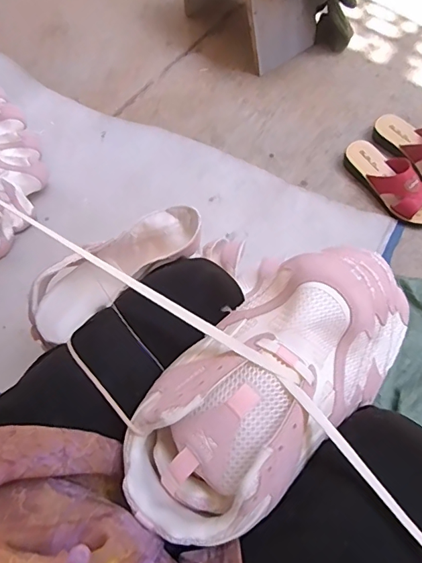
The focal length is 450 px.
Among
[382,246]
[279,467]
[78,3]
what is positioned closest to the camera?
[279,467]

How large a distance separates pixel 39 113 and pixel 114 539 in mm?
977

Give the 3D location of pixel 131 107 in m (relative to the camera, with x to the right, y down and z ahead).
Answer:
(-0.185, -0.407, 1.037)

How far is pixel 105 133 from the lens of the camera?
1011mm

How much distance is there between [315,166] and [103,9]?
0.71 metres

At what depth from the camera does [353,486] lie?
314 mm

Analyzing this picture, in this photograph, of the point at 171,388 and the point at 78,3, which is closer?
the point at 171,388

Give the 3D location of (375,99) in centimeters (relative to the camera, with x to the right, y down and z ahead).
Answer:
(37.4, -41.3, 100.2)

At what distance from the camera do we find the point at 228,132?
982 millimetres

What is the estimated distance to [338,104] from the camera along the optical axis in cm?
100.1

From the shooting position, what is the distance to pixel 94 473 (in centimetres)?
36.1

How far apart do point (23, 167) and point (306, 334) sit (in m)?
0.77

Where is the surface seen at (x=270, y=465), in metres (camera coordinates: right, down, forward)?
(0.040, 0.122, 0.307)

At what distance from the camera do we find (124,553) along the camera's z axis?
0.29 m

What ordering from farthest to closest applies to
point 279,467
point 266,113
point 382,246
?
point 266,113 > point 382,246 > point 279,467

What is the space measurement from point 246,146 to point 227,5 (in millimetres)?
464

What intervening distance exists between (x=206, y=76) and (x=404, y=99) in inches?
17.99

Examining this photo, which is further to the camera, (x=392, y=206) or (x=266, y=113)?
(x=266, y=113)

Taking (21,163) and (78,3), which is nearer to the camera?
(21,163)

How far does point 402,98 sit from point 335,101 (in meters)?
0.15

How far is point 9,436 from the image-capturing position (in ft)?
1.17

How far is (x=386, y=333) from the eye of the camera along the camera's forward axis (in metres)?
0.41

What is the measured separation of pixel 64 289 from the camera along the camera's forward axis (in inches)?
22.69
